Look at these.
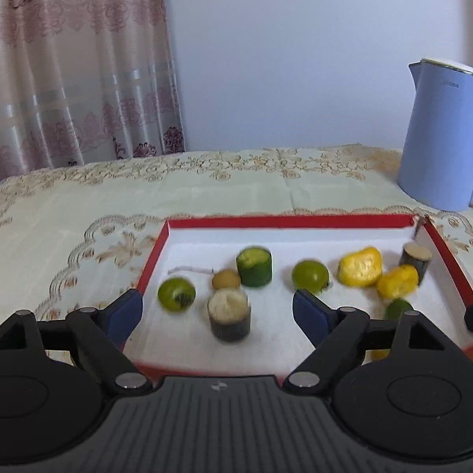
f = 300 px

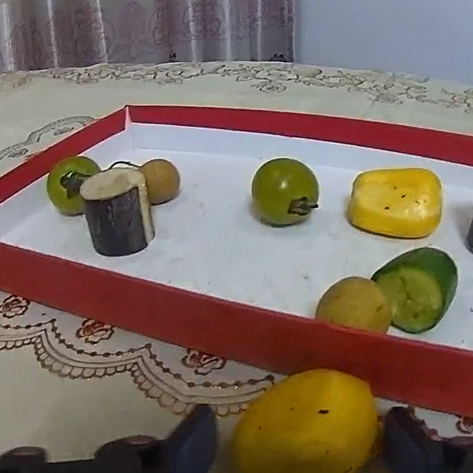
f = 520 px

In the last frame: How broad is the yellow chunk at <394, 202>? About 4.9 centimetres
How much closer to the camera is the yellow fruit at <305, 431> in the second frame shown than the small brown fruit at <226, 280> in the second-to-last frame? 12.4 centimetres
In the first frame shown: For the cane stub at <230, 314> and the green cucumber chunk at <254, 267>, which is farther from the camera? The green cucumber chunk
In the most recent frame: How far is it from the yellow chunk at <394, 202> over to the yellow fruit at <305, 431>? About 14.7 centimetres
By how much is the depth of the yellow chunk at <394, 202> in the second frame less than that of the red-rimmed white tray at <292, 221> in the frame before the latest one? 7.3 centimetres
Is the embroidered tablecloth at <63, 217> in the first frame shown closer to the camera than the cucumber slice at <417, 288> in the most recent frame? No
